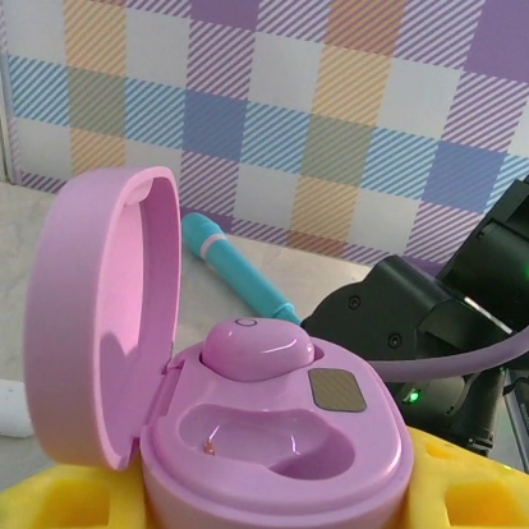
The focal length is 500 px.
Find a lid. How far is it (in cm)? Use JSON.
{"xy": [134, 261], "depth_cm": 9.2}
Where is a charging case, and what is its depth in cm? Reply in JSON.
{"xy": [268, 437], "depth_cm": 7.3}
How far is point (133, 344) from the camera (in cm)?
9.3
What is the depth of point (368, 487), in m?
0.060
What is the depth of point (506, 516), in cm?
6.4
